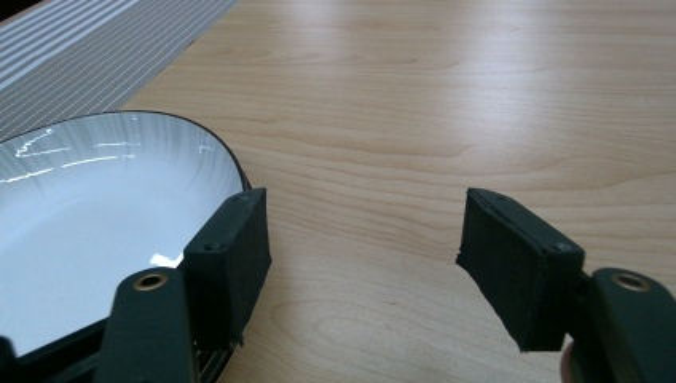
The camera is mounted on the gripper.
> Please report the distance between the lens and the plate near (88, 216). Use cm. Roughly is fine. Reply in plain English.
Roughly 18cm.
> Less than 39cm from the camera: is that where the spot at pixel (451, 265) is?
Yes.
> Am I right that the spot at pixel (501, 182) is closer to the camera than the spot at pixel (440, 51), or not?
Yes.
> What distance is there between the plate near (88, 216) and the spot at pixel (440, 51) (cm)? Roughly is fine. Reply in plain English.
About 27cm apart.
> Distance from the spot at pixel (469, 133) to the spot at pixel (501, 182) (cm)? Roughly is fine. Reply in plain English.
About 4cm apart.
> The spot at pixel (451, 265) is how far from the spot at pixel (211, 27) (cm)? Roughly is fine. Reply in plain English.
I get 35cm.
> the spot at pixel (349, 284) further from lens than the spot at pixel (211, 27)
No.
